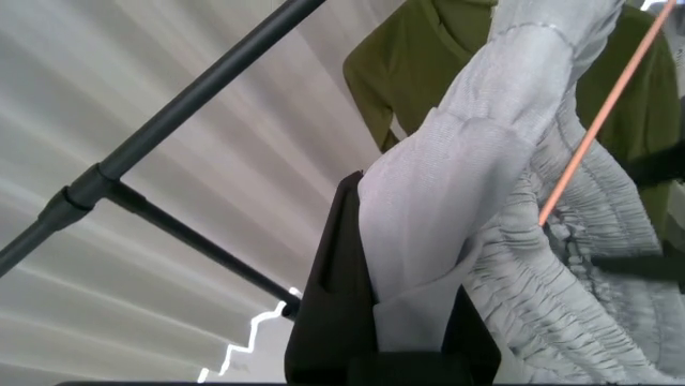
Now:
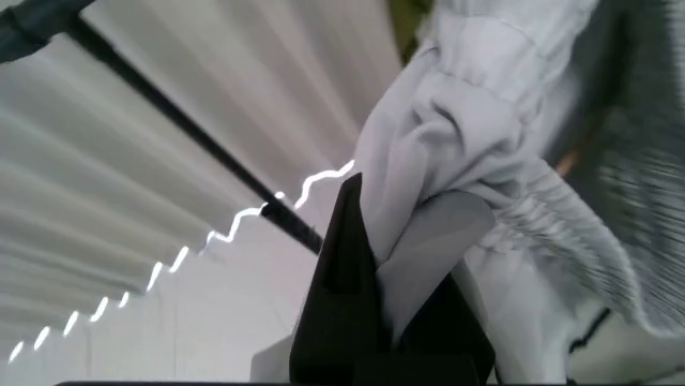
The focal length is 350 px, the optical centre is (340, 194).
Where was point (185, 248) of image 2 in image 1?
[205, 369]
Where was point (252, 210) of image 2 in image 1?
[268, 314]
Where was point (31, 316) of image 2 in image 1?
out of view
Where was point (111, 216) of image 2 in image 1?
[127, 349]
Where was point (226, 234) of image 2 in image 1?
[245, 345]
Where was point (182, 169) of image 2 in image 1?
[193, 287]
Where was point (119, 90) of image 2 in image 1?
[129, 225]
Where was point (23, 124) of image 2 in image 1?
[40, 276]
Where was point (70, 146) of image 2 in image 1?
[85, 287]
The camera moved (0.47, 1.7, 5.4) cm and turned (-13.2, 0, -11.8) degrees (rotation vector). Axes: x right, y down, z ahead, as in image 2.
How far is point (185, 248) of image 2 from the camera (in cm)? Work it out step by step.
Match in image 1: (205, 369)
Lens distortion: small
Corrected for the turn = (205, 369) rotated by (13.2, 0, 11.8) degrees = (192, 250)
Shift in x = 192 − 185 = 7 px, too small to triangulate
Depth ≈ 164.2 cm
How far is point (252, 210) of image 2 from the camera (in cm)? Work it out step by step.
Match in image 1: (268, 314)
Lens distortion: small
Corrected for the turn = (268, 314) rotated by (13.2, 0, 11.8) degrees = (257, 213)
Shift in x = 257 − 252 = 5 px, too small to triangulate
Depth ≈ 163.7 cm
